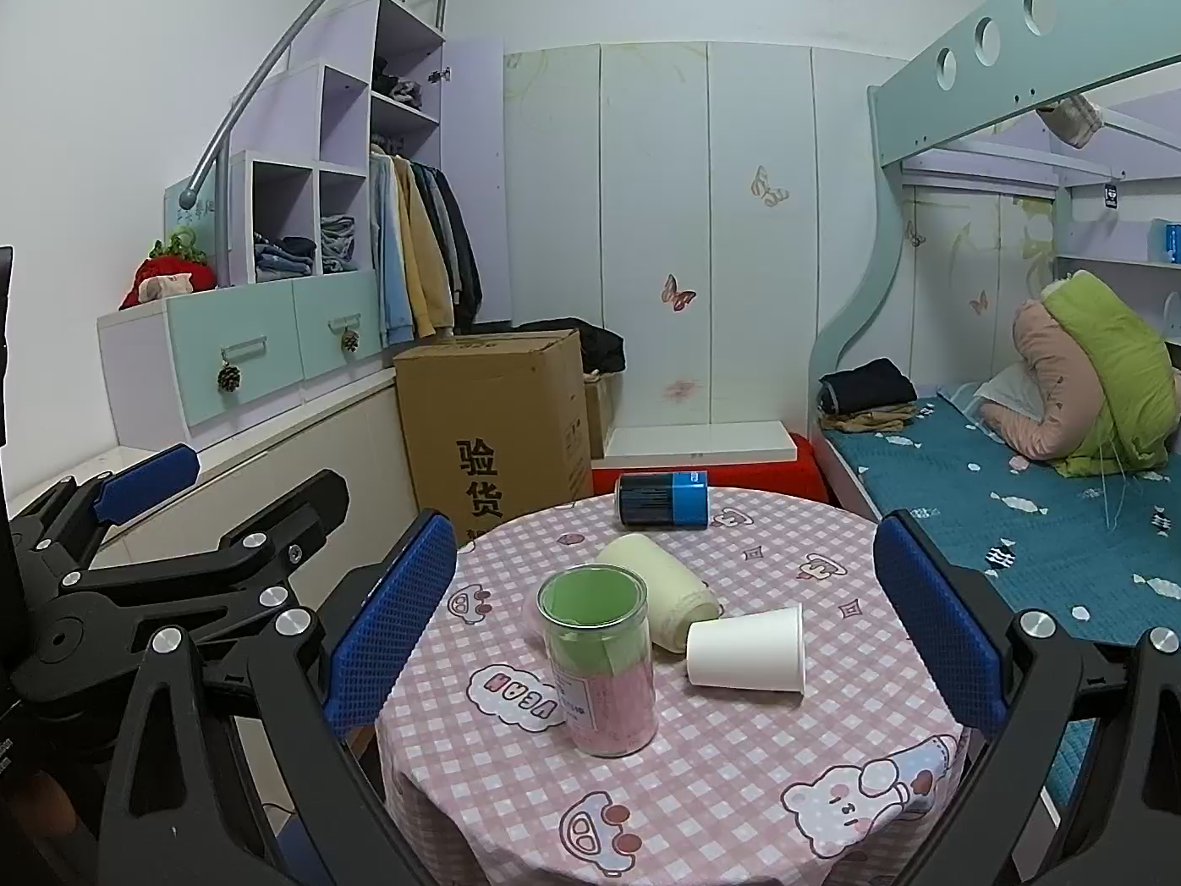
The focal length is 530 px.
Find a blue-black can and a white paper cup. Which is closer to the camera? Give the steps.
Blue-black can: at (645, 498), depth ≈ 60.6 cm
White paper cup: at (739, 652), depth ≈ 33.3 cm
Comparison: 33.3 < 60.6
Closer: white paper cup
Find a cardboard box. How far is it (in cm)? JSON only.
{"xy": [491, 410], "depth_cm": 122.3}
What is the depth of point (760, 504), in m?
0.668
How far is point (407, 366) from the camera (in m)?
1.212
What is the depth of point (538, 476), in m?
1.266
